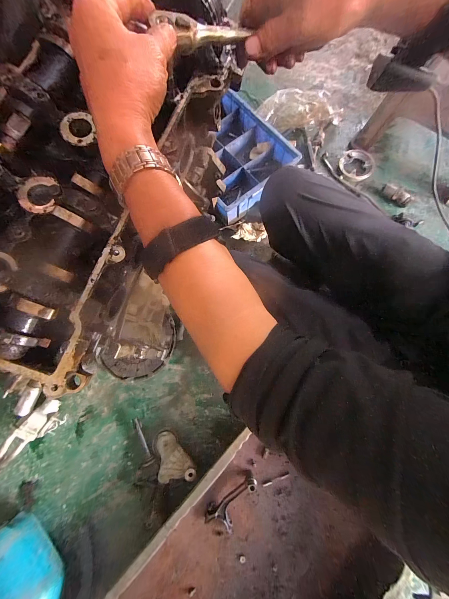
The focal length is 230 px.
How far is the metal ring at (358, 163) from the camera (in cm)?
81.7
